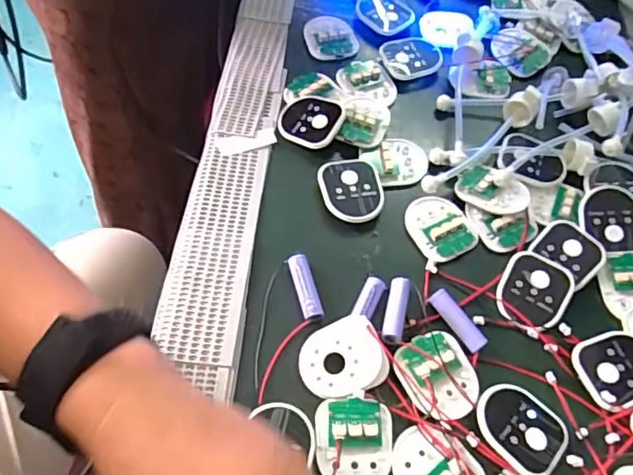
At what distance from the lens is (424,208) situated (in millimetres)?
449

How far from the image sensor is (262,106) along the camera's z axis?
0.496 m

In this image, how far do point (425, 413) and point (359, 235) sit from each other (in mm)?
146

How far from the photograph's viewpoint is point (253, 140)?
480 millimetres

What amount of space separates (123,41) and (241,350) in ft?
1.211

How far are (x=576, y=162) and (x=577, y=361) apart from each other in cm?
17.6

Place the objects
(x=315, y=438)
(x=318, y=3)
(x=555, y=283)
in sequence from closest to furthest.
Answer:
(x=315, y=438) < (x=555, y=283) < (x=318, y=3)

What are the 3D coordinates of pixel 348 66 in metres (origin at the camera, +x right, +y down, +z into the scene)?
(0.031, -0.164, 0.528)

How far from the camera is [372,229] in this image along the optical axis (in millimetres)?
442

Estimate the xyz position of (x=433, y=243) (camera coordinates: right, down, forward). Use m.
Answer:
(0.092, 0.005, 0.430)

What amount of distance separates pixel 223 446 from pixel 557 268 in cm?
28.7

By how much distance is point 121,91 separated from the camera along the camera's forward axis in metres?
0.630

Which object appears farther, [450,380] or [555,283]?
[555,283]

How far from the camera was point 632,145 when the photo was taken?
503 millimetres

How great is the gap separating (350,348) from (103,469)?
176mm

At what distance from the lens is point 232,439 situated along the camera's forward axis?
264 mm

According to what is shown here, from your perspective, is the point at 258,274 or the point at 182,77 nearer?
the point at 258,274

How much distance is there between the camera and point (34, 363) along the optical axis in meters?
0.257

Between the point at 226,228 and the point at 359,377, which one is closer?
the point at 359,377

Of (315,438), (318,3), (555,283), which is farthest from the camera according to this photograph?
(318,3)

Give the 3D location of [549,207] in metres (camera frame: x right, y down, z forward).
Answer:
(0.197, -0.026, 0.458)

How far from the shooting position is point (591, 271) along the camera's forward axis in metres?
0.416

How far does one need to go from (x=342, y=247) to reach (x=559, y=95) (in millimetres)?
258
